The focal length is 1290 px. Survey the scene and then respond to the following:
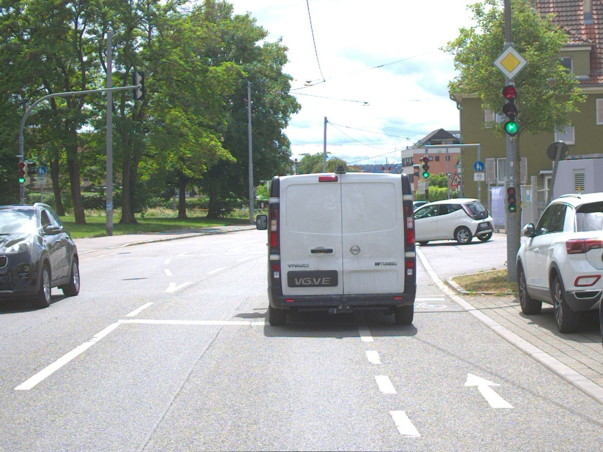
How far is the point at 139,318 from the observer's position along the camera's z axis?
17.5 metres

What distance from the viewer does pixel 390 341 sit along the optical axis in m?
14.8

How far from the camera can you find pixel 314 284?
51.3 ft

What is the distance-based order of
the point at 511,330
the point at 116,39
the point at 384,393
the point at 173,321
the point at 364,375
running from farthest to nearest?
the point at 116,39 → the point at 173,321 → the point at 511,330 → the point at 364,375 → the point at 384,393

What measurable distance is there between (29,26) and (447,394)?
6391 centimetres

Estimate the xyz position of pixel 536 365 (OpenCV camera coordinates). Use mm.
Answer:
(2240, 1322, 12300)

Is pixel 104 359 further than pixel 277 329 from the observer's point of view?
No

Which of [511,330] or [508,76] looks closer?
[511,330]

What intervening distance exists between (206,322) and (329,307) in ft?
7.10

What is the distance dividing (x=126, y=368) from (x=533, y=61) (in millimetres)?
11093

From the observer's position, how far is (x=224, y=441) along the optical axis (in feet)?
27.8

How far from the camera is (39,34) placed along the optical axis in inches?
2877

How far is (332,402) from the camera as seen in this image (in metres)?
10.1

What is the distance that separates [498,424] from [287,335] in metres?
6.50

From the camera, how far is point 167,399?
1003 cm

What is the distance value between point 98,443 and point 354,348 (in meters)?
5.89

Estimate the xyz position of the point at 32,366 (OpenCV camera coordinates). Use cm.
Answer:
(-253, 132, 1214)

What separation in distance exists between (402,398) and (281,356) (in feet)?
9.91

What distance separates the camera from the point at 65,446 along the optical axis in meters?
8.14

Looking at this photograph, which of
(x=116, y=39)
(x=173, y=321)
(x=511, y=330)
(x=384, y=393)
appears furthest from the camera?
(x=116, y=39)

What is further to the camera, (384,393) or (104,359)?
(104,359)

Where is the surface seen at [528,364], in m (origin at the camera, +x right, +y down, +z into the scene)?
(2.20, 1.34, 12.57)

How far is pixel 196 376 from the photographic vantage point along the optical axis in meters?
11.5
